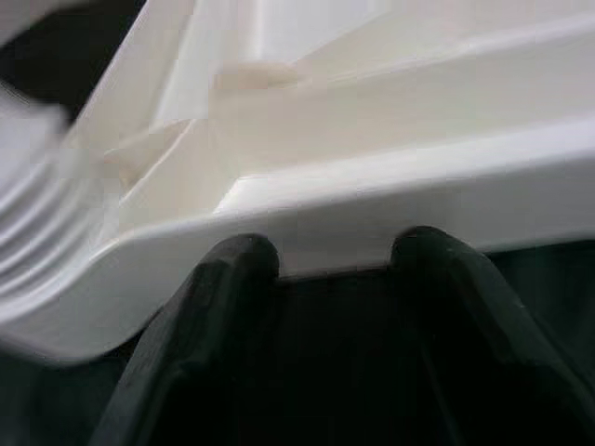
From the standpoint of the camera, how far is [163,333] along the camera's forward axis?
6.1cm

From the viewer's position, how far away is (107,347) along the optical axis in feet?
0.38

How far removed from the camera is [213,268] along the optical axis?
0.07 metres

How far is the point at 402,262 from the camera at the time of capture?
9.3 cm

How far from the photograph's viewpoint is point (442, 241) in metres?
0.08

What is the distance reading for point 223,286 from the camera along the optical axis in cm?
6.9

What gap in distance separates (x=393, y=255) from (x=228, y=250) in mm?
41

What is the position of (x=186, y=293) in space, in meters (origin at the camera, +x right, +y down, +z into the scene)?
(-0.021, 0.012, 0.068)

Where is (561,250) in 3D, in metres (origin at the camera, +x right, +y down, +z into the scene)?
(0.070, 0.007, 0.098)

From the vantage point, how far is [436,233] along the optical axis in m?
0.08

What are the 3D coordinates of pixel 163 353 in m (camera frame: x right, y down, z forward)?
(-0.022, 0.021, 0.059)

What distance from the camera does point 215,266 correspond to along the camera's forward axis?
0.239 feet

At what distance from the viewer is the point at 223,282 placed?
0.228 ft
